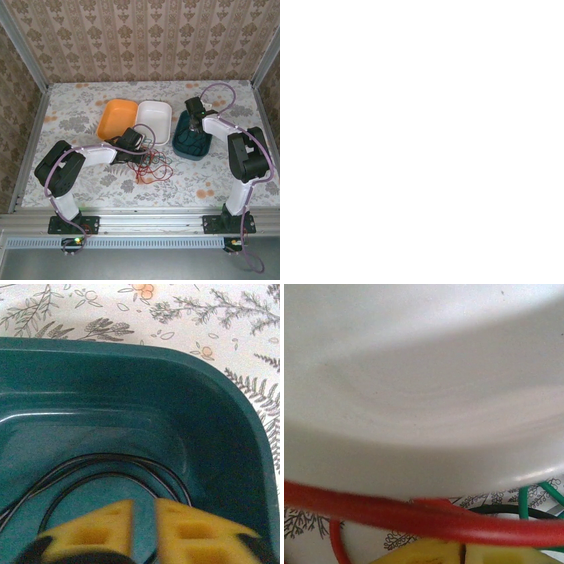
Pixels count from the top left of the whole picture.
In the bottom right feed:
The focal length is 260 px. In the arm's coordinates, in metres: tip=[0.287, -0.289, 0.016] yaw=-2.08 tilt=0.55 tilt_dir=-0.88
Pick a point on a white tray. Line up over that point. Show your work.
White tray: at (443, 417)
Where the gripper would land: (461, 537)
Gap right in the picture ≈ -0.006 m
Gap up in the picture ≈ 0.045 m
Picture right, in the arm's axes = (cos(yaw), sin(yaw)) = (cos(-2.08), sin(-2.08)) = (-0.487, -0.873)
Picture up, in the arm's axes = (-sin(yaw), cos(yaw)) = (0.873, -0.487)
Move = gap right * picture right + gap up * picture up = -0.006 * (-0.487, -0.873) + 0.045 * (0.873, -0.487) = (0.042, -0.017) m
New position = tip + move = (0.287, -0.289) + (0.042, -0.017) = (0.329, -0.306) m
Length of the move = sqrt(0.042^2 + (-0.017)^2) = 0.045 m
Lined up before moving (within 0.02 m)? 0.045 >= 0.02, so no
